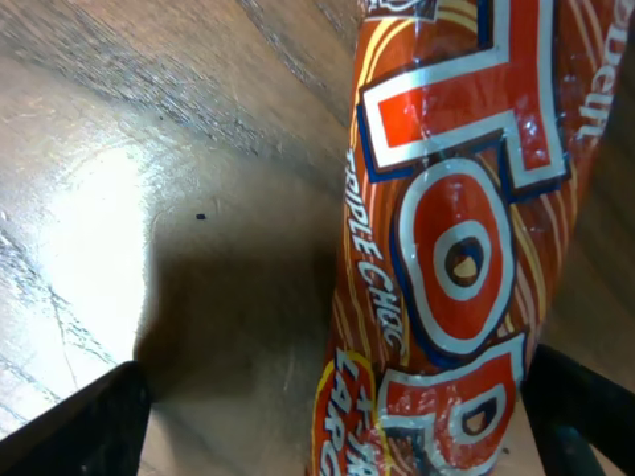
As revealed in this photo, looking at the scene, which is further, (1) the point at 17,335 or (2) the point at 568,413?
(1) the point at 17,335

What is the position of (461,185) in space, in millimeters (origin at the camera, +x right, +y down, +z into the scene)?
(20, -7, 60)

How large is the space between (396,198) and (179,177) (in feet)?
0.147

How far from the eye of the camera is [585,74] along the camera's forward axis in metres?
0.060

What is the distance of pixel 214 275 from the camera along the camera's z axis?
0.297ft

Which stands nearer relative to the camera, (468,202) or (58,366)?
(468,202)

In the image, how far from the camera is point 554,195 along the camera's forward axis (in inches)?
2.53

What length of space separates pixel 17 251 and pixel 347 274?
68mm

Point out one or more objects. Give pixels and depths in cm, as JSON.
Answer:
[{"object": "orange-red snack packet", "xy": [458, 238], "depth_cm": 6.2}]

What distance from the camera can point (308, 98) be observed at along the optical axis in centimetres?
8.1

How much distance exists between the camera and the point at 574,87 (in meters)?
0.060

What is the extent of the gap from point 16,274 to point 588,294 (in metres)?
0.123

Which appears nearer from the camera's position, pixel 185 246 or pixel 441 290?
pixel 441 290

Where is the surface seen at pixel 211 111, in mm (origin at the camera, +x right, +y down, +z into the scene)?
(-20, -24, 81)

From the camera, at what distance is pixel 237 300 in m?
0.092

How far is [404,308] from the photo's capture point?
0.066 metres

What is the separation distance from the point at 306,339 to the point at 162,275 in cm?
3.4

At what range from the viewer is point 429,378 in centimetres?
6.8
